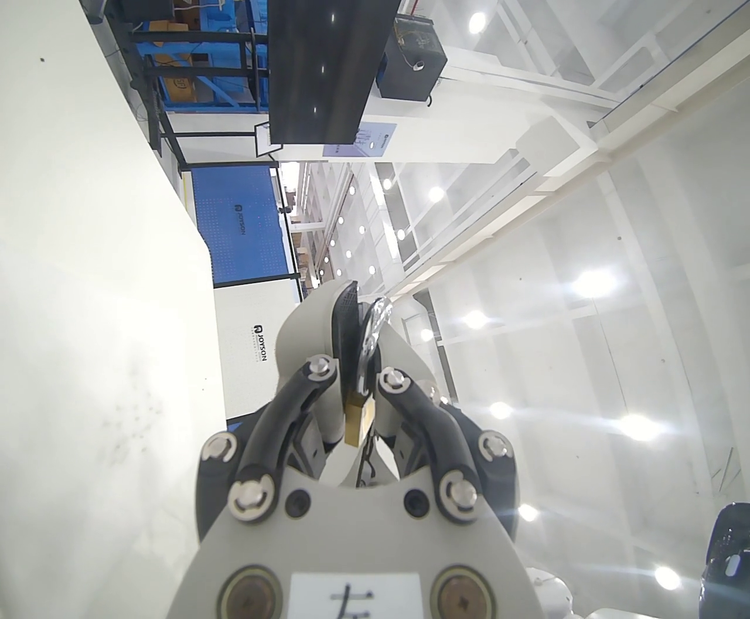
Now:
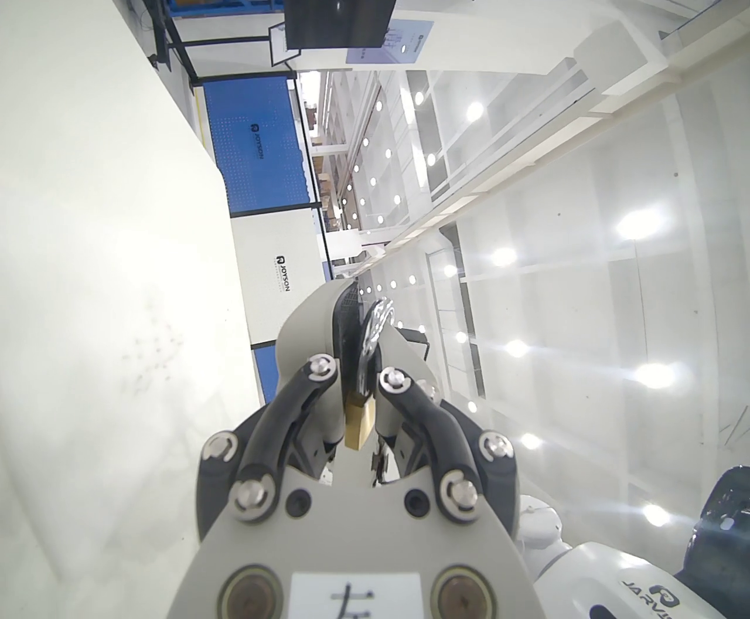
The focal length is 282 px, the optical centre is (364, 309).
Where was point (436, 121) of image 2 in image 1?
[403, 202]
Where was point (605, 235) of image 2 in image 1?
[565, 295]
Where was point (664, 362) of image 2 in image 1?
[644, 412]
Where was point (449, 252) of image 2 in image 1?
[424, 317]
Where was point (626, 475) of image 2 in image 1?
[629, 537]
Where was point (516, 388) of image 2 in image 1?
hidden
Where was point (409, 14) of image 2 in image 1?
[376, 118]
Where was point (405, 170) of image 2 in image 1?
[378, 243]
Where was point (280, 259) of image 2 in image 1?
[258, 328]
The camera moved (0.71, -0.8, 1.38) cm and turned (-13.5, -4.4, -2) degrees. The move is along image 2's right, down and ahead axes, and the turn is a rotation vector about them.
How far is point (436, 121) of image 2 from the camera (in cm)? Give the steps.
Match in image 1: (403, 202)
Lens distortion: small
With the camera's turn undone = (403, 202) rotated by (13.5, 4.4, 2) degrees = (438, 116)
Parallax in y = 116 - 121 = -5 px, too small to triangulate
Depth ≈ 494.9 cm
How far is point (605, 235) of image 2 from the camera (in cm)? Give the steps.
Match in image 1: (565, 295)
Lens distortion: too large to triangulate
Depth ≈ 363.9 cm
